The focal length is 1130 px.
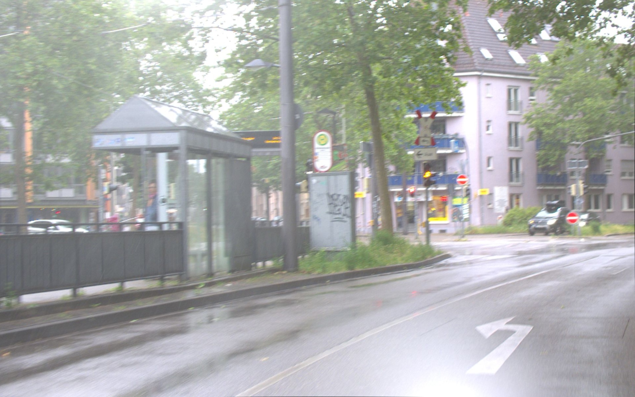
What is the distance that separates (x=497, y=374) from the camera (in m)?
9.00

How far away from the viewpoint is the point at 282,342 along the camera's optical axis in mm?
11478

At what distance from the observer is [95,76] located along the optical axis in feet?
177

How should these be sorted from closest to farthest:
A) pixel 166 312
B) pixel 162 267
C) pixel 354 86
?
pixel 166 312 → pixel 162 267 → pixel 354 86

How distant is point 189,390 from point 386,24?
2502 centimetres

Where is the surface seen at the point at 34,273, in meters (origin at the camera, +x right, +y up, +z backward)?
(-3.42, -0.96, -13.83)

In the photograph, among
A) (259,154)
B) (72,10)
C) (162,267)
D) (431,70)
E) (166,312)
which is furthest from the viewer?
(72,10)

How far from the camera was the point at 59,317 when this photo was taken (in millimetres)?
13506

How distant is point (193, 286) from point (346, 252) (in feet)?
28.7

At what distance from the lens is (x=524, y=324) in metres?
12.9

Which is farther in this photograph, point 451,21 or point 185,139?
point 451,21

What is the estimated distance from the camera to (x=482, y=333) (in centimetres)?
1204

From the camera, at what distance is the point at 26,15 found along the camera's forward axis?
49.7 metres

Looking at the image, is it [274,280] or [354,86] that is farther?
[354,86]

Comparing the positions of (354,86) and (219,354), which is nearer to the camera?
(219,354)

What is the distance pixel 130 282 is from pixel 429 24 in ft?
58.7

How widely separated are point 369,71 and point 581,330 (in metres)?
20.7

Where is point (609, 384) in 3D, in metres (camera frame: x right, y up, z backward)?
(2.20, -1.42, -8.49)

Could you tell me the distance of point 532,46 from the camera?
94.2ft

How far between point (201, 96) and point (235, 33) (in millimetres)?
44276

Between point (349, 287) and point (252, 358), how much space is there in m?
11.2

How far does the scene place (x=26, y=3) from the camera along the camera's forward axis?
47172 mm

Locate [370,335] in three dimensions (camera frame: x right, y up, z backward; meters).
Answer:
(0.58, -1.46, -11.85)
